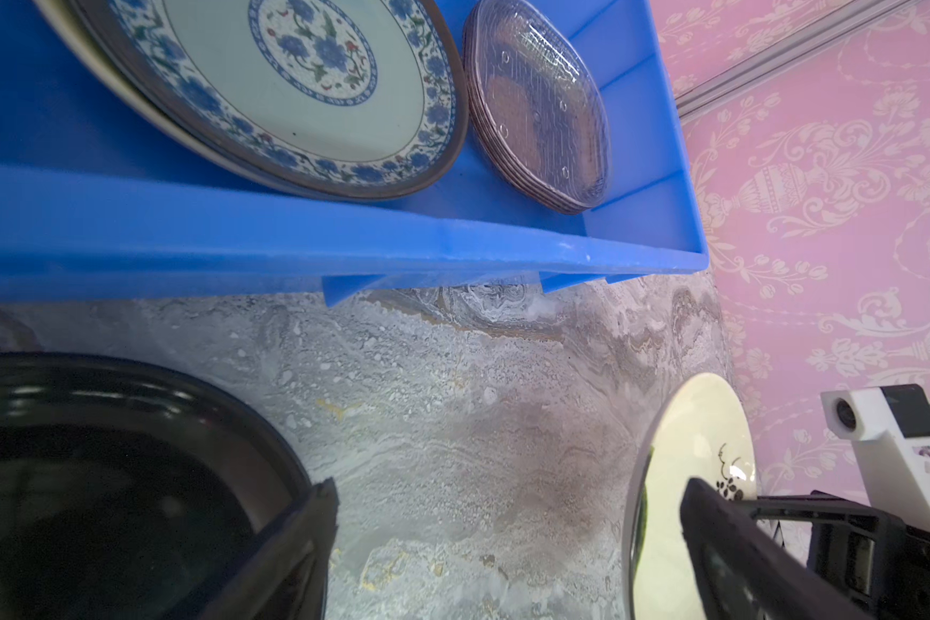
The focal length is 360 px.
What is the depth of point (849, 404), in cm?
24.3
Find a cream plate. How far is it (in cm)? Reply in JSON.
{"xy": [696, 442], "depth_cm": 23.2}
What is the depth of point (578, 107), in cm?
30.9
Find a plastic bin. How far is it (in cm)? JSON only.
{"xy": [126, 220], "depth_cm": 5.3}
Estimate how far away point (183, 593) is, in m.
0.11
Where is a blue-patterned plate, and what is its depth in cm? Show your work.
Position in the image: (308, 75)
Endpoints: (139, 89), (465, 89)
Apparent size = 465 - 139 = 326 px
Actual size ≈ 13.9 cm
Distance = focal length * actual size / apparent size = 360 * 13.9 / 326 = 15.3 cm
